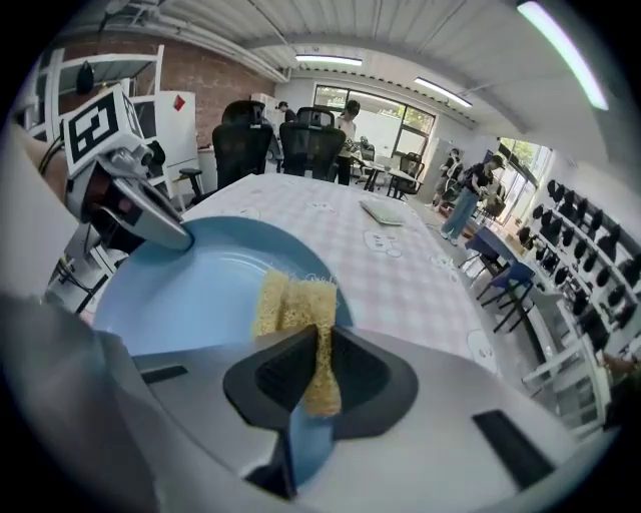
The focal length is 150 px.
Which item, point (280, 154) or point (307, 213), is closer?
point (307, 213)

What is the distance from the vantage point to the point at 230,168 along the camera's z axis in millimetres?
785

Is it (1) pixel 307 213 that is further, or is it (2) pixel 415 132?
(2) pixel 415 132

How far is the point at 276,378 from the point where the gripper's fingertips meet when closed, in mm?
53

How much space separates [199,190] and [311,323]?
128.5 centimetres

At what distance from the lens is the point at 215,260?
0.152 meters

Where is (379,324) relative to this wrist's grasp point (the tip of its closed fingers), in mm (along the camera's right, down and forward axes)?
(67, 30, 50)

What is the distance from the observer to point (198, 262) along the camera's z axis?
0.143 m

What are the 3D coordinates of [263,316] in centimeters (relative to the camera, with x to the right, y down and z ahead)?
(-5.0, 5.1, 10.9)

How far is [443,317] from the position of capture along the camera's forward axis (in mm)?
170

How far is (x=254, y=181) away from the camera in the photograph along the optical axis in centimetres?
45.9

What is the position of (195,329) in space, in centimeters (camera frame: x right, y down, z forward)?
(-14.1, 8.4, 12.1)

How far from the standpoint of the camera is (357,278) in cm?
20.5

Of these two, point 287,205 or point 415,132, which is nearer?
point 287,205

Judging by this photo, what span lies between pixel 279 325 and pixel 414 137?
523.8 cm

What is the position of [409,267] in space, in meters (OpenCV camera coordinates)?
(0.144, 0.027, 0.242)

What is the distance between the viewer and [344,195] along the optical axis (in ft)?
1.494

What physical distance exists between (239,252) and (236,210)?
0.632ft

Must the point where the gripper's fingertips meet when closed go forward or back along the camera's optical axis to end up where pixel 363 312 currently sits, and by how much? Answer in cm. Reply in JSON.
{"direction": "forward", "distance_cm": 5.9}

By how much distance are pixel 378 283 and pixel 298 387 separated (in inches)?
6.43

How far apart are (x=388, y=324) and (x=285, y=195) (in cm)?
38.0

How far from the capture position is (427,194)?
3595 mm

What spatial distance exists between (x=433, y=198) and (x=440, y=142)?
152.8 centimetres

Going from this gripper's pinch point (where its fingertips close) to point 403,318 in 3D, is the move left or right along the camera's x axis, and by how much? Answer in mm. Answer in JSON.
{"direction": "right", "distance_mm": 102}

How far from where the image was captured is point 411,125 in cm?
307.5

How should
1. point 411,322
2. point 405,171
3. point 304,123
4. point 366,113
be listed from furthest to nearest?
point 366,113
point 405,171
point 304,123
point 411,322

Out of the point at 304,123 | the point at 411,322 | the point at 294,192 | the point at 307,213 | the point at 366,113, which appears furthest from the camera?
the point at 366,113
